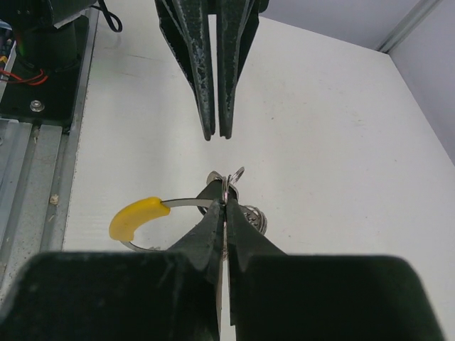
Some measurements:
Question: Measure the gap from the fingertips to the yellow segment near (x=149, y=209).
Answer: About 45 mm from the yellow segment near (x=149, y=209).

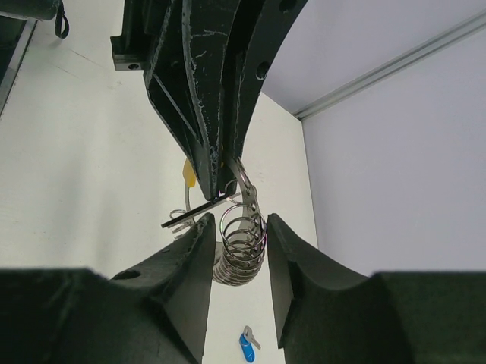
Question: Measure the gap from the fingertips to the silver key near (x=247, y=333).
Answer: About 435 mm from the silver key near (x=247, y=333).

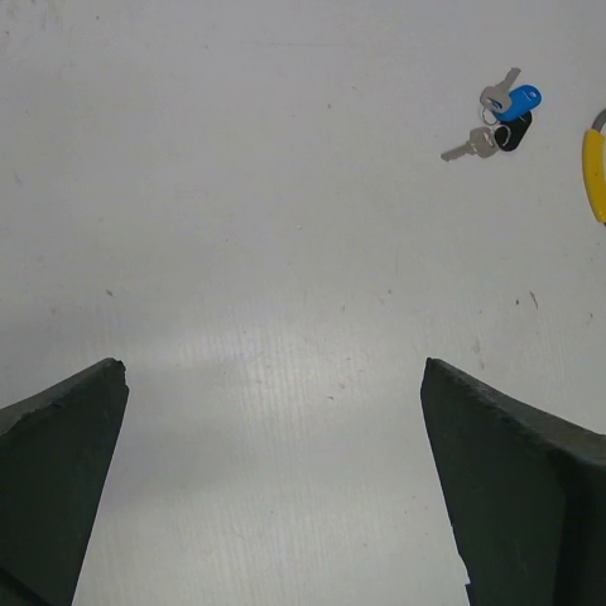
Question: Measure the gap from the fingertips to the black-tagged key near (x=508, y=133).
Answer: About 354 mm from the black-tagged key near (x=508, y=133).

